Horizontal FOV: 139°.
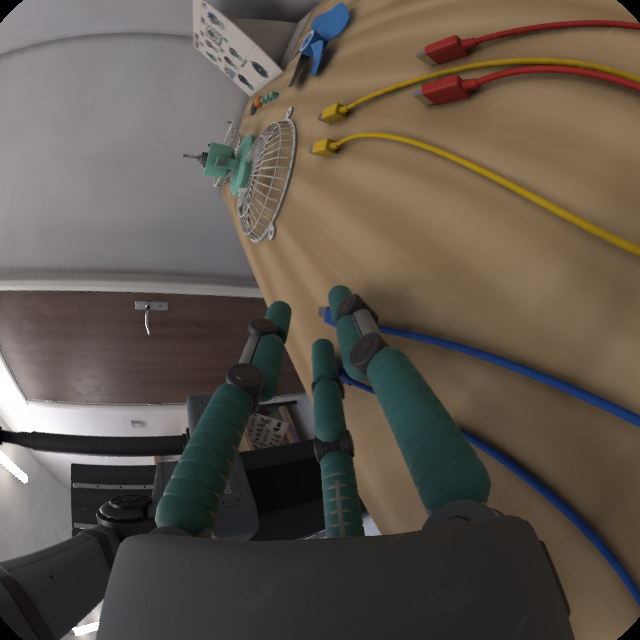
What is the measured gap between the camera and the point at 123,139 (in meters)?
0.609

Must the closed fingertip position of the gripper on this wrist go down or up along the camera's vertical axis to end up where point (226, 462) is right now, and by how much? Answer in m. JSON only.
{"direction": "down", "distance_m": 0.037}

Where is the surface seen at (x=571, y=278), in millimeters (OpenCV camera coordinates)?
(99, -16, 69)

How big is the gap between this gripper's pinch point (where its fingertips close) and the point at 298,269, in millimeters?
125

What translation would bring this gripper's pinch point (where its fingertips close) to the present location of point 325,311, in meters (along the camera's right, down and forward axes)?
(0.008, -0.011, 0.030)

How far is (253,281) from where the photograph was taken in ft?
4.074

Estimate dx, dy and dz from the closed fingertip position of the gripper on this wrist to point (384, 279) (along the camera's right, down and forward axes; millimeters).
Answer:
(45, -31, -1)

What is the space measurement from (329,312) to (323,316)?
0.040 feet

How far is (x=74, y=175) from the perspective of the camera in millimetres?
579

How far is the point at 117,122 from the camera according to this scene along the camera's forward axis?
0.554m

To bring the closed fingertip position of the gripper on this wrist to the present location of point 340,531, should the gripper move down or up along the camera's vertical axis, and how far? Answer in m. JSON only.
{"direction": "down", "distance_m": 0.077}

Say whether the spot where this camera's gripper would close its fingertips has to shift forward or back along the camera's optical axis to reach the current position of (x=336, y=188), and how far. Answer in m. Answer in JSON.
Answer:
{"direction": "forward", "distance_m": 0.048}

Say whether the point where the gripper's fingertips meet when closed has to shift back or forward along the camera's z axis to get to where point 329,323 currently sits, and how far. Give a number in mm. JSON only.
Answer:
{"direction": "forward", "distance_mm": 25}

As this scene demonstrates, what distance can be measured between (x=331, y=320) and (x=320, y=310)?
2.1 centimetres

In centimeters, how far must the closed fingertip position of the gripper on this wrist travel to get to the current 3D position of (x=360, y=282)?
5.0

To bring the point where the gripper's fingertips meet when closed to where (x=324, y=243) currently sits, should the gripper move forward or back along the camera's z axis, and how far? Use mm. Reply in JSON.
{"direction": "forward", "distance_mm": 64}

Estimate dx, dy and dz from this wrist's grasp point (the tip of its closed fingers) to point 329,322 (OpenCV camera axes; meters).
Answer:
(0.010, -0.003, 0.025)

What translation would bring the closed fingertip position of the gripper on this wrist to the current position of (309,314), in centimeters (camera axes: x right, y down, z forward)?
(-0.7, -1.0, 8.5)

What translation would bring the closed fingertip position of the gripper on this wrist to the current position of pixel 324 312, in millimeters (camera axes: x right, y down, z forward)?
(7, -11, 35)
